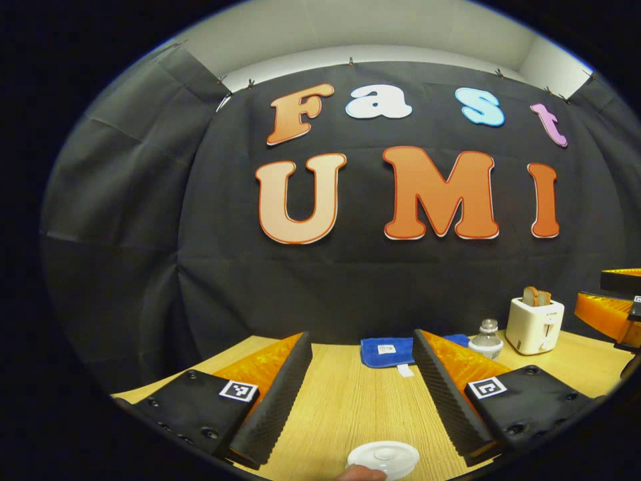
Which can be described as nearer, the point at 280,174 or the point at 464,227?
the point at 464,227

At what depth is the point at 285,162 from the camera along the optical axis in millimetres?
701

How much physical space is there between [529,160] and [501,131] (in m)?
0.17

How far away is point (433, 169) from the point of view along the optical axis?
0.54m

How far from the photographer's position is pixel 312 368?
0.50 m

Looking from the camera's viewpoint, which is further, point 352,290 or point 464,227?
point 352,290

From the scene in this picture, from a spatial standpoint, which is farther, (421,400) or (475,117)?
(475,117)

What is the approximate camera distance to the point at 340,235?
25.36 inches

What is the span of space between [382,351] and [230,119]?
1.21 m

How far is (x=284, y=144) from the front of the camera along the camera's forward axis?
72.3 centimetres

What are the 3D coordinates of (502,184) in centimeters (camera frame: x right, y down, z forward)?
(55.0, -20.6, 46.1)

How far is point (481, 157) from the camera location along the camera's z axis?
484 millimetres

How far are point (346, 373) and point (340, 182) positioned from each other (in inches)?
24.91

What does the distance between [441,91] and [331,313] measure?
108.3cm

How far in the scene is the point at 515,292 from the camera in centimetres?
44.4

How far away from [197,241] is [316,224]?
18.20 inches

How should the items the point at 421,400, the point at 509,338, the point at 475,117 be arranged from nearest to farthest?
1. the point at 421,400
2. the point at 509,338
3. the point at 475,117

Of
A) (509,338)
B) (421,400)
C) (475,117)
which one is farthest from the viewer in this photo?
(475,117)

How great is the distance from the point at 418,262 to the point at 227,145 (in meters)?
0.88

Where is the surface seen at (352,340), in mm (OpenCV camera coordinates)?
(95, 384, 646)

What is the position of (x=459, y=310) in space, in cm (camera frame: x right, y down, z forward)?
(41.0, 24.5, 51.1)

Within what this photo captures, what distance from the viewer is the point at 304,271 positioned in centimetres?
67.5

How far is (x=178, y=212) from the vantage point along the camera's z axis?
27.91 inches
